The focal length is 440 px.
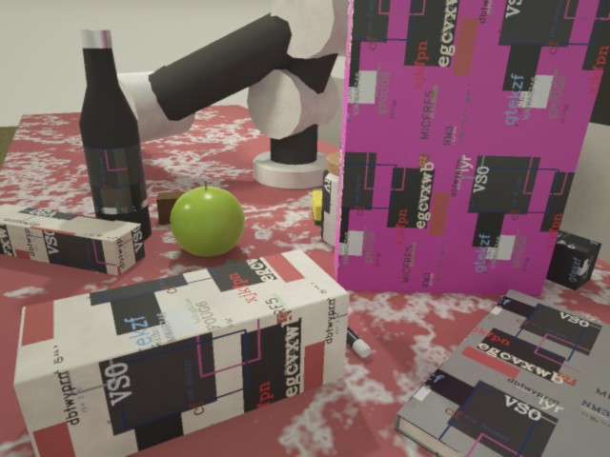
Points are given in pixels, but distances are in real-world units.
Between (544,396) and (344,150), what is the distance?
0.236 metres

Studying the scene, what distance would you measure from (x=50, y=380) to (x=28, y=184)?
602 mm

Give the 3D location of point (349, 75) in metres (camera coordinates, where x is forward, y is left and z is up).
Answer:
(0.358, -0.036, 0.123)

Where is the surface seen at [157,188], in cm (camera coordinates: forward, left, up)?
(71.1, 23.6, 6.5)

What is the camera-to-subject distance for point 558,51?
348 millimetres

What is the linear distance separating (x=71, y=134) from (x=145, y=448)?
3.196 ft

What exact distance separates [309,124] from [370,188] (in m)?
0.335

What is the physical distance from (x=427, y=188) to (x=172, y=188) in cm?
45.0

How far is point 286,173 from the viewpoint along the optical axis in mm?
702

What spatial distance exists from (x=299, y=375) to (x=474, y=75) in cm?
26.9

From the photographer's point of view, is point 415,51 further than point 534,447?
Yes

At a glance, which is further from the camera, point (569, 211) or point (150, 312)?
point (569, 211)

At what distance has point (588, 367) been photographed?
0.325 m

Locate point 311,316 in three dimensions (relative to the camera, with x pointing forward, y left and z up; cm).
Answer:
(29.0, -0.4, -5.8)

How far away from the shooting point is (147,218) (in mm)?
534

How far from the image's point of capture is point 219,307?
0.914ft

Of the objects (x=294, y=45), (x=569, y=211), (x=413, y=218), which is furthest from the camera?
(x=569, y=211)

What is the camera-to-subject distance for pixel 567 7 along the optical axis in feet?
1.099

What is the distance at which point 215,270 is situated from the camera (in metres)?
0.322

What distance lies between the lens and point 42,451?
236mm

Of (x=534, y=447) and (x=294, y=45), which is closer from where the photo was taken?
(x=534, y=447)

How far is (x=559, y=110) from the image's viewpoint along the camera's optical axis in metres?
0.366

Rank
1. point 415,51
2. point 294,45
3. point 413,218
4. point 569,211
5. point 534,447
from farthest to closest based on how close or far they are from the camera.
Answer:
1. point 569,211
2. point 294,45
3. point 413,218
4. point 415,51
5. point 534,447
